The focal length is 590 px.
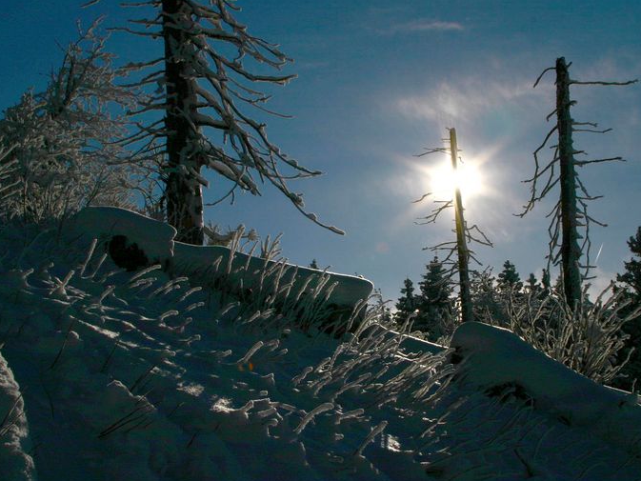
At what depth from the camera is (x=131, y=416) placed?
2.25 metres

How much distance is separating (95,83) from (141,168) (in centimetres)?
568

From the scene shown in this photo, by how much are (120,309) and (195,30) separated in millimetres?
7636

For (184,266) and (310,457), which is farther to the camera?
(184,266)

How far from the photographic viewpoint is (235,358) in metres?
3.50

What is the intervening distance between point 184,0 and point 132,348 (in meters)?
8.73

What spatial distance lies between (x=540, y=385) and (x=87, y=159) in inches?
400

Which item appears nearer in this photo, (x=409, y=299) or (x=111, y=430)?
(x=111, y=430)

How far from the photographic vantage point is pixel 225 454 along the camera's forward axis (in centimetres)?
225

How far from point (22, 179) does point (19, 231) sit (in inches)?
84.9

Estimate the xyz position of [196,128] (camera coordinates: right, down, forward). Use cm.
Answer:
(-206, -187, 1015)

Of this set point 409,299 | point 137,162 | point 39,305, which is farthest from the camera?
point 409,299

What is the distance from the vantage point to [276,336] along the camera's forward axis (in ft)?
14.4

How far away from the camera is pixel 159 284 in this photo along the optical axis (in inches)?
181

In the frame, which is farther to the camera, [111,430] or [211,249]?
[211,249]

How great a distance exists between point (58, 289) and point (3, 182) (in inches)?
264

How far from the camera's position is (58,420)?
2181 mm

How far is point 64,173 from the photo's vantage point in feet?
39.4

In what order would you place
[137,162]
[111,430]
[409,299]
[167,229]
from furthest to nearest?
[409,299]
[137,162]
[167,229]
[111,430]

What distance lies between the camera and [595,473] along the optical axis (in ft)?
11.9

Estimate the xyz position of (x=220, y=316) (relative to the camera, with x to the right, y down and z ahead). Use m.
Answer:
(-0.73, 0.56, 4.34)

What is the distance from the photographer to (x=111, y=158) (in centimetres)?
1160

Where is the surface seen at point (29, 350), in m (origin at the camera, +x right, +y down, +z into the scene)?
(-1.27, 0.49, 2.64)
